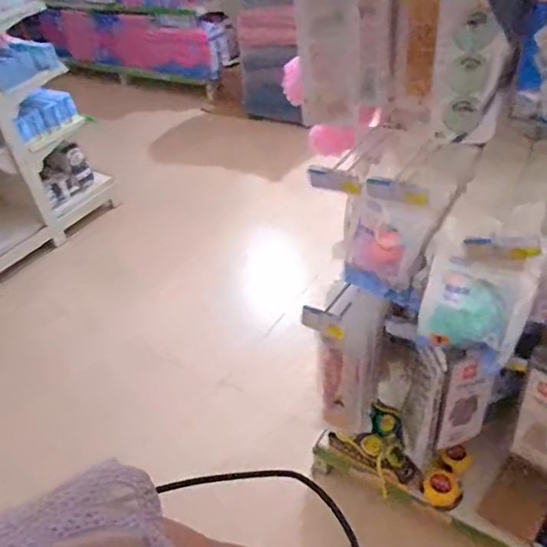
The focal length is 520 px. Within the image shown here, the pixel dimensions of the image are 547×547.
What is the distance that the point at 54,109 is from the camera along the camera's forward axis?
84.80 inches

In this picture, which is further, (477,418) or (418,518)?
(418,518)

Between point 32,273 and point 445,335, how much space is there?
2079 millimetres

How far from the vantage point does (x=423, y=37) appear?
82.8cm

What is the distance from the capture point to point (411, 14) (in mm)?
789

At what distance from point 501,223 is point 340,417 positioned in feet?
2.12

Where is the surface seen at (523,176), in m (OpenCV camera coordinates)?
(0.418, -0.162, 0.864)

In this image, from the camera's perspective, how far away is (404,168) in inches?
35.31

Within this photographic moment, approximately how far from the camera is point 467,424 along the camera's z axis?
1082mm

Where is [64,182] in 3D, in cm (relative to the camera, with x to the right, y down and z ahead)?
(-96.2, -41.8, 238.2)

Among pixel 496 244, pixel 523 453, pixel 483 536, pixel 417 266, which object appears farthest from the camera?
pixel 483 536

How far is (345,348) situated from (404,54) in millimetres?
565

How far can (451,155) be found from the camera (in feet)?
2.95

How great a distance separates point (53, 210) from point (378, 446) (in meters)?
1.74

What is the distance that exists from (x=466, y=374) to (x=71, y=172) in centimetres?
204.9

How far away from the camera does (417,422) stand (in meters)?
1.13

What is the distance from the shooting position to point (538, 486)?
113.9cm

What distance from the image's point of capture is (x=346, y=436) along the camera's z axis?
1274 mm

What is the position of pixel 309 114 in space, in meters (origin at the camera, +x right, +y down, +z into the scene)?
(0.065, -0.283, 0.920)

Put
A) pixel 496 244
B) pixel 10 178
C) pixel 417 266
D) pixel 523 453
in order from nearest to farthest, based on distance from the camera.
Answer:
pixel 496 244 → pixel 417 266 → pixel 523 453 → pixel 10 178

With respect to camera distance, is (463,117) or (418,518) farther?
(418,518)

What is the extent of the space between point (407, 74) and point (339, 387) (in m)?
0.66

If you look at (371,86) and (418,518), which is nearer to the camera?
(371,86)
